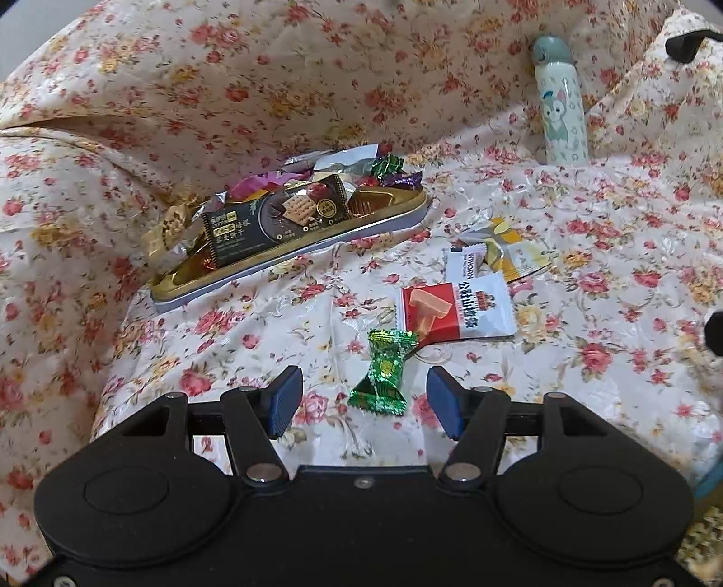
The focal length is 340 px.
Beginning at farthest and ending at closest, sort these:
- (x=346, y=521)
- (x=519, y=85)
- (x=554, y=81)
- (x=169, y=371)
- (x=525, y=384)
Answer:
(x=519, y=85)
(x=554, y=81)
(x=169, y=371)
(x=525, y=384)
(x=346, y=521)

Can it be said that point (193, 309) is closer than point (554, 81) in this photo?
Yes

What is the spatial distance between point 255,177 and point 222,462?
1.038 ft

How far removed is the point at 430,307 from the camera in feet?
0.73

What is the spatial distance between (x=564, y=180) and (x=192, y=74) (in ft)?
1.50

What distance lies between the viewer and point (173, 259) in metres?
0.30

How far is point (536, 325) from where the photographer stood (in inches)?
8.21

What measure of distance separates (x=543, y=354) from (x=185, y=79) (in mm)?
439

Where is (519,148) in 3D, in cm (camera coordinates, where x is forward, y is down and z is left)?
(44.7, -22.6, -24.0)

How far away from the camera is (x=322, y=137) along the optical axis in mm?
421

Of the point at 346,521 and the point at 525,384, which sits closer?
the point at 346,521

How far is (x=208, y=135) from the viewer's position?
0.38m

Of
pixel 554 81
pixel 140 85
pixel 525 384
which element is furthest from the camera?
pixel 554 81

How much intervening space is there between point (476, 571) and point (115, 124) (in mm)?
502

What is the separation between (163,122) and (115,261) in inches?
7.33

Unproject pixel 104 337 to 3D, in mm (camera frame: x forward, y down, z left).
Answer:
(293, 49, 293)

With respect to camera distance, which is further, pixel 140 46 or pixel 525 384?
pixel 140 46

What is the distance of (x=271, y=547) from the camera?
0.134 feet

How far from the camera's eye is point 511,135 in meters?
0.43

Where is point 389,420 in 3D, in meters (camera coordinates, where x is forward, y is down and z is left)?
(0.183, 0.073, -0.014)

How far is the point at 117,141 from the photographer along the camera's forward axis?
323 millimetres

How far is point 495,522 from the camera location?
45 mm

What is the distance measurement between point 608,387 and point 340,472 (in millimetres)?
183
